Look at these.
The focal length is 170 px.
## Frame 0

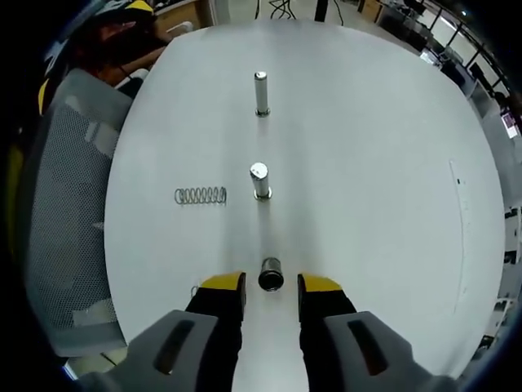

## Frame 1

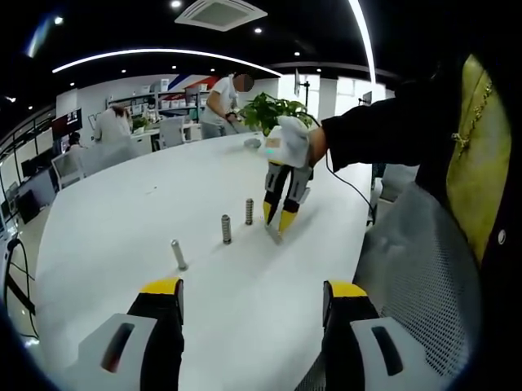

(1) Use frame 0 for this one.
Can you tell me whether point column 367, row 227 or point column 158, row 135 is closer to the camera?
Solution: point column 367, row 227
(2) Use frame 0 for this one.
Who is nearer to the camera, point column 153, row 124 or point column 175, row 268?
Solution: point column 175, row 268
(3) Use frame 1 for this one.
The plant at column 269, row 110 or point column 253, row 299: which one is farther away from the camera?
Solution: plant at column 269, row 110
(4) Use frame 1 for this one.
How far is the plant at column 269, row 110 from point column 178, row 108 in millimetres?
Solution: 5107
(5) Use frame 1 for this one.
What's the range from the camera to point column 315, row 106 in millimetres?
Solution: 4692
